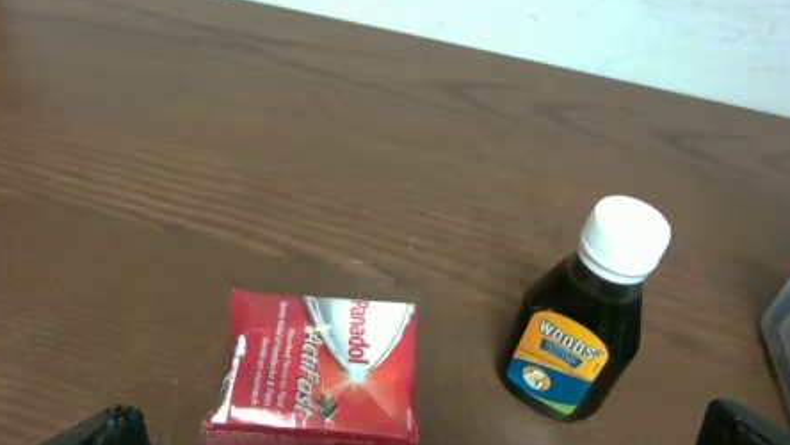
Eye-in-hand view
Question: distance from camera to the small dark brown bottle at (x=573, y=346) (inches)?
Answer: The depth is 9.6 inches.

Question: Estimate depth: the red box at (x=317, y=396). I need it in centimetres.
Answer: Approximately 23.3 centimetres.

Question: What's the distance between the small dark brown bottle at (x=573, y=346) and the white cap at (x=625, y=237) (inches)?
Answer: I get 2.2 inches.

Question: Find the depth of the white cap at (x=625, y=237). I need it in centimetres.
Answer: 21.4 centimetres.

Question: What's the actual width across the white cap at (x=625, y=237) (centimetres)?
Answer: It measures about 2.9 centimetres.

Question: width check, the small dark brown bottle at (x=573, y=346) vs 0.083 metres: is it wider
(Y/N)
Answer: N

